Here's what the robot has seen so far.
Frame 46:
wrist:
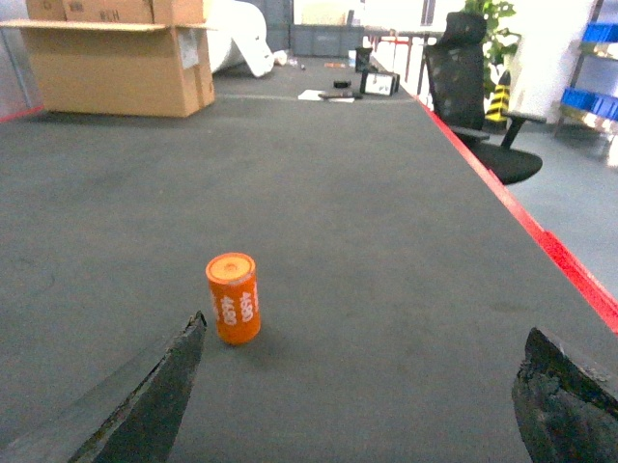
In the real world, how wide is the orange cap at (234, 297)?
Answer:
approx. 1.6 inches
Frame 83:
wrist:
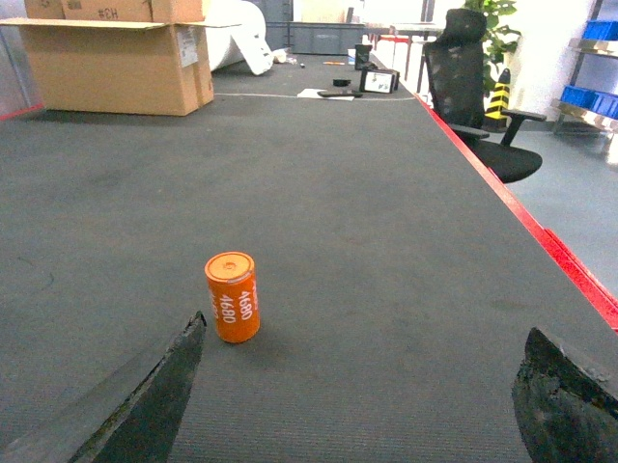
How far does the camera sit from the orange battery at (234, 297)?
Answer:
approx. 13.9 inches
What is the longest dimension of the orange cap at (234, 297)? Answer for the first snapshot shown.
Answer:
approx. 3.6 inches
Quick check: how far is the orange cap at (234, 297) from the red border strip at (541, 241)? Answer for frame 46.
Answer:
approx. 18.8 inches
